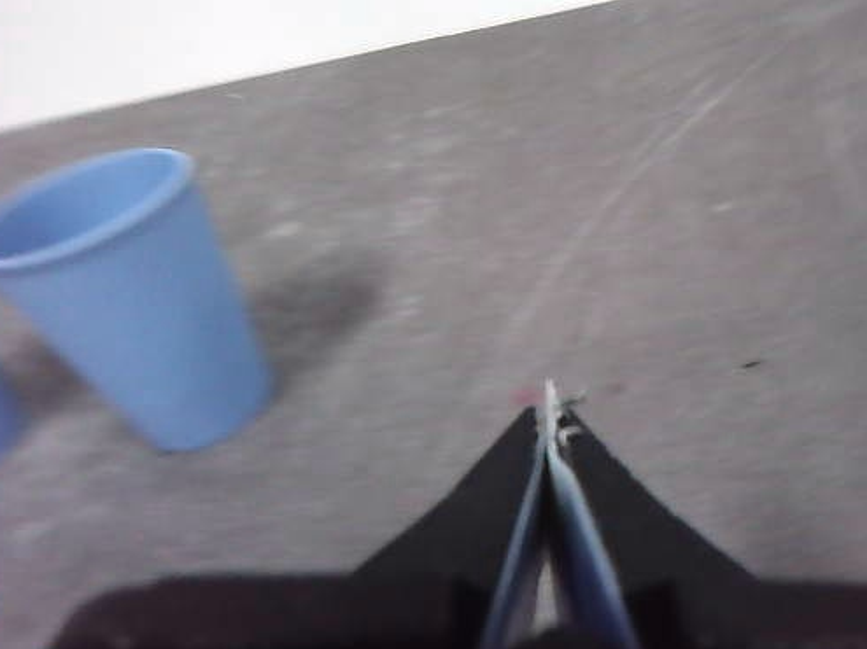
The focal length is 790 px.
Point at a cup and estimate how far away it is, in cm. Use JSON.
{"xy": [102, 251], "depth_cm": 27.0}
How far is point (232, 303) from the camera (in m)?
0.322
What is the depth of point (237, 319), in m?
0.326
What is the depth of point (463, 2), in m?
0.727
